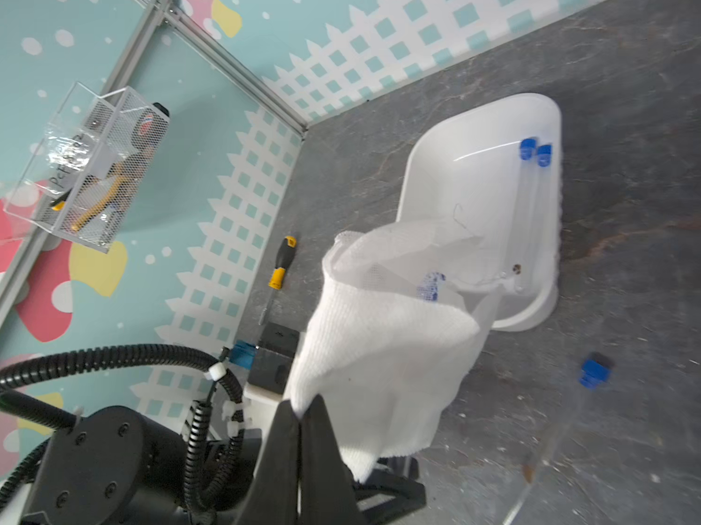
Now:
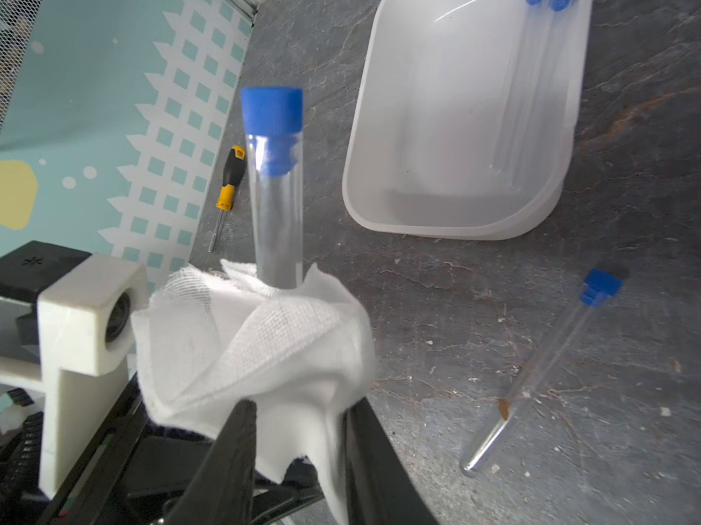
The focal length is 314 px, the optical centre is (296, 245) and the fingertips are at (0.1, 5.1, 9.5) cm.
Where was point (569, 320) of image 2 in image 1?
[573, 400]
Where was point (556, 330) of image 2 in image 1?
[564, 408]
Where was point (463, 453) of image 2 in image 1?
[497, 516]
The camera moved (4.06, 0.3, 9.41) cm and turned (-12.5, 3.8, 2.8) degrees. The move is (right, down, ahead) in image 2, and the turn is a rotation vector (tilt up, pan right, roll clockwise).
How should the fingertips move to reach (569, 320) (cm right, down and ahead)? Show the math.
Match in image 1: (573, 400)
Lens distortion: small
Corrected for the turn = (573, 400) rotated by (12.5, -3.8, -2.8) degrees = (525, 305)
Disparity in x = 525 - 569 = -44 px
Pixels from centre = 525 - 296 = 229 px
Depth = (focal length * move right - pixels from centre * move ahead) / disparity = (314 * 4.06 - 229 * 9.41) / (-44) = (1274.84 - 2154.89) / (-44) = -880.05 / (-44) = 20.0 cm
Right of the camera ~ 17.4 cm
Down from the camera ~ 4.5 cm
Offset = (right, down, depth) - fingertips = (17.4, 4.5, 20.0) - (0.1, 5.1, 9.5) = (17.3, -0.6, 10.5) cm
Between the fingers? no
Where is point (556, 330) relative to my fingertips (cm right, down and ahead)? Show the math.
Match in image 1: (564, 408)
Lens distortion: small
Corrected for the turn = (564, 408) rotated by (12.5, -3.8, -2.8) degrees = (517, 312)
Disparity in x = 517 - 556 = -39 px
Pixels from centre = 517 - 296 = 221 px
Depth = (focal length * move right - pixels from centre * move ahead) / disparity = (314 * 4.06 - 221 * 9.41) / (-39) = (1274.84 - 2079.61) / (-39) = -804.77 / (-39) = 20.6 cm
Right of the camera ~ 17.1 cm
Down from the camera ~ 5.2 cm
Offset = (right, down, depth) - fingertips = (17.1, 5.2, 20.6) - (0.1, 5.1, 9.5) = (17.0, 0.1, 11.1) cm
Between the fingers? no
